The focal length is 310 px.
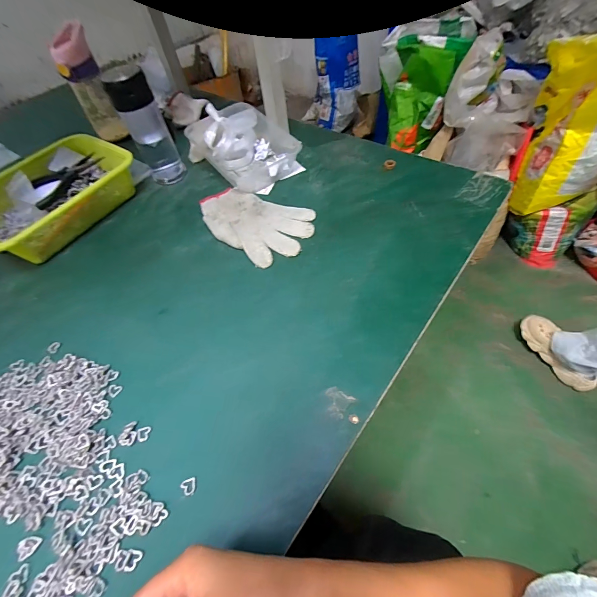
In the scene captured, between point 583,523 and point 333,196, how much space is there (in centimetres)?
109.8

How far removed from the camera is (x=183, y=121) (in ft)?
2.262

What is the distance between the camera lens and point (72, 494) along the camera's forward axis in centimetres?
32.3

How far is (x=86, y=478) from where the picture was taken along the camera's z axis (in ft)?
1.074

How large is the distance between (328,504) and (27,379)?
1.387 feet

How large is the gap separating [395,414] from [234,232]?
783 mm

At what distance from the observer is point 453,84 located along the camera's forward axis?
1081mm

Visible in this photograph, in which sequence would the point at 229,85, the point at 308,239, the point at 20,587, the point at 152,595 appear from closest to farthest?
the point at 152,595, the point at 20,587, the point at 308,239, the point at 229,85

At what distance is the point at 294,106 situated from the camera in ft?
6.636

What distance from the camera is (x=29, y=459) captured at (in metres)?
0.353

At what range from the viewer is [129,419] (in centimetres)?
35.9

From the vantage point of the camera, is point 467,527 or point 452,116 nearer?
point 467,527

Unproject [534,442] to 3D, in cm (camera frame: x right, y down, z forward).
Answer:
(72.1, 44.0, 94.3)

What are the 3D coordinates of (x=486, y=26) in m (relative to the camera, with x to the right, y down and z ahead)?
(0.730, -1.060, 1.200)

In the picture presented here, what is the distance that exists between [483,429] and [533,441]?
0.139 meters

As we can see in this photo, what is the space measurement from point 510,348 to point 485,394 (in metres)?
0.202

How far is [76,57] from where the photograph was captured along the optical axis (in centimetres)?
59.1

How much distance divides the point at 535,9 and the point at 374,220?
1.414 m

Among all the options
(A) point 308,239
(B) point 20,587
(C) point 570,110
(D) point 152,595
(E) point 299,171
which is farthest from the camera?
(C) point 570,110

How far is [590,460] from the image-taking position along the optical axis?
2.897ft

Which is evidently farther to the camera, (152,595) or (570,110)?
(570,110)

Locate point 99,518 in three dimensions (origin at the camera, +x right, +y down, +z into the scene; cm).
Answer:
(-20.0, 22.1, 30.9)

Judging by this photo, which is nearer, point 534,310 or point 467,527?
point 467,527
